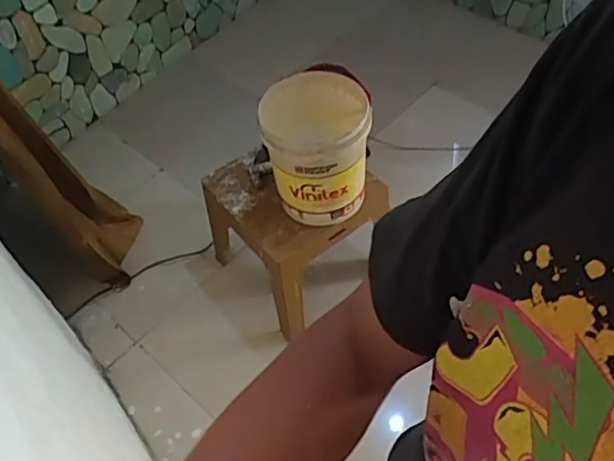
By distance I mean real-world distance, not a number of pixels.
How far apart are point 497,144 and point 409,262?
93mm

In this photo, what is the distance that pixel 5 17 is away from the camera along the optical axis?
2.024 metres

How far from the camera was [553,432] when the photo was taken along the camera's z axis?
26.7 centimetres

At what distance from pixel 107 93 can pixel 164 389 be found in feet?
4.462

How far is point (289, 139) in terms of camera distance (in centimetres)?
162.1

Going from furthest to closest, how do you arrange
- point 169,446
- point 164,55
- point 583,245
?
point 164,55, point 169,446, point 583,245

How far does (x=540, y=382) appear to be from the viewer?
0.271 m

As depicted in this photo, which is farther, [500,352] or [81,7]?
[81,7]

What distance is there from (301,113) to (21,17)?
1124 millimetres

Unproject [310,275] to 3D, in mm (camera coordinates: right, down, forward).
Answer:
(13, 164, 2177)

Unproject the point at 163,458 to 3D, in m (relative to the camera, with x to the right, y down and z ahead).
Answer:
(-0.445, 0.705, 1.864)

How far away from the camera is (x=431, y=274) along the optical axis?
1.122 feet

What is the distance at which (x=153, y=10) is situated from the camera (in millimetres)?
2484

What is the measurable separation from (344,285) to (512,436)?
6.301ft

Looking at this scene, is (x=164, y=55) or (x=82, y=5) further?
(x=164, y=55)

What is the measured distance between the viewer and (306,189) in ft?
5.436

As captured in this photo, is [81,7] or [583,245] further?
[81,7]

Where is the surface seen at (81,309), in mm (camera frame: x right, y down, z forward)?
(-773, 270, 2060)

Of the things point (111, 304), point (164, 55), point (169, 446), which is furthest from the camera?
point (164, 55)

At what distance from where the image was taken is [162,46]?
107.69 inches

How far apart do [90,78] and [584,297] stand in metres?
2.583

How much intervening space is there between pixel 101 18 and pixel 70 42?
0.496ft

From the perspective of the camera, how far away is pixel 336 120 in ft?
5.413
